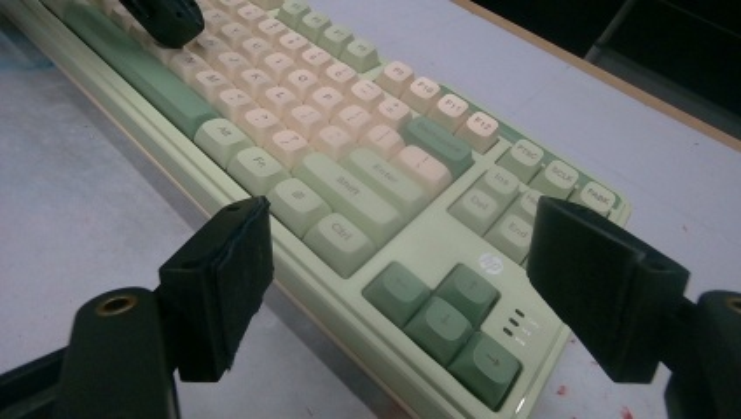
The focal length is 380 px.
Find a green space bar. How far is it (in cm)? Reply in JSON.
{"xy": [156, 82], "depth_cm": 17.6}
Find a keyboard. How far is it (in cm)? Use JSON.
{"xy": [277, 112], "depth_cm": 18.3}
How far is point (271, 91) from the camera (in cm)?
18.8
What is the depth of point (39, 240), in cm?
14.4
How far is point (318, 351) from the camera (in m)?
0.14
